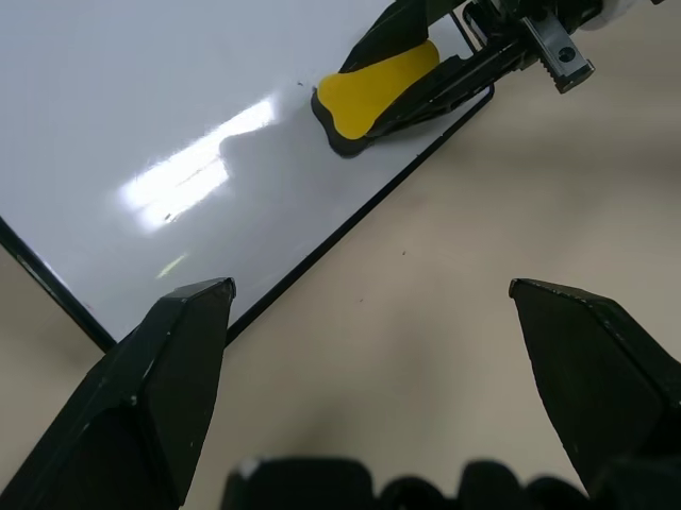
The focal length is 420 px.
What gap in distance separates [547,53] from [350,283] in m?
0.13

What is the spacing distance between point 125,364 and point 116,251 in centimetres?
10.1

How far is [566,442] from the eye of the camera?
0.259ft

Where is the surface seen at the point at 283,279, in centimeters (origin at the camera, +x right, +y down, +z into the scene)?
(-2.4, 1.0, 18.1)

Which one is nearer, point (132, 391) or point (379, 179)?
point (132, 391)

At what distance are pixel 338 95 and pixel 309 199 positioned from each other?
0.05 meters

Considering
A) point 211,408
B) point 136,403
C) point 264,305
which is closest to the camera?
point 136,403

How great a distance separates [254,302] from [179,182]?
5.7 cm

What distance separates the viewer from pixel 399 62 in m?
0.20

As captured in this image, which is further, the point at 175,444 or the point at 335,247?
the point at 335,247

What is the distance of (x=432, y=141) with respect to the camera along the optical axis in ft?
0.79

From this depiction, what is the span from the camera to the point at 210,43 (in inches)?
7.29

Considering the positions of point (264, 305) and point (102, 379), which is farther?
point (264, 305)

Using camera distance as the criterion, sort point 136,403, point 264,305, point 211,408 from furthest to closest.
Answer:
point 264,305 → point 211,408 → point 136,403

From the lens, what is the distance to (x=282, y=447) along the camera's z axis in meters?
0.14

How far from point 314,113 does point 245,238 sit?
0.240 ft

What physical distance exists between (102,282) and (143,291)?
14mm

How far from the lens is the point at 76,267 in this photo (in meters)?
0.14

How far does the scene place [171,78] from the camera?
0.17m

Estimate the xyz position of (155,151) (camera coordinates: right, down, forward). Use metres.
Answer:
(-0.072, -0.041, 0.163)

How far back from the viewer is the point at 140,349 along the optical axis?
0.213 ft

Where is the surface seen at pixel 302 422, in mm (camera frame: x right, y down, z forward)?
(-14, 60, 151)

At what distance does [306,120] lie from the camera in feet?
0.67
